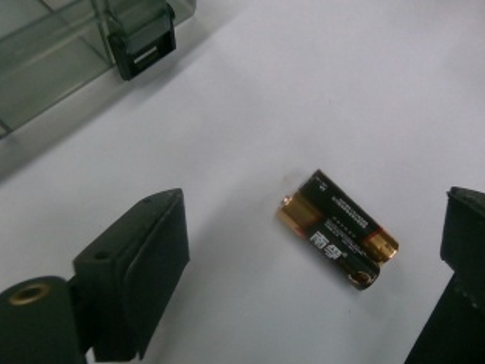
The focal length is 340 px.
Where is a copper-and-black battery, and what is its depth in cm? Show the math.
Location: (320, 212)
Opposite edges: (297, 191), (379, 266)
Size in pixels = sqrt((379 - 297)^2 + (266 - 191)^2) = 111 px
Real size ≈ 4.8 cm
Distance = focal length * real size / size in pixels = 340 * 4.8 / 111 = 14.7 cm
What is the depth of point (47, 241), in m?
0.118
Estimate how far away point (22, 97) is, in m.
0.111
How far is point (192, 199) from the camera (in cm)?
13.7
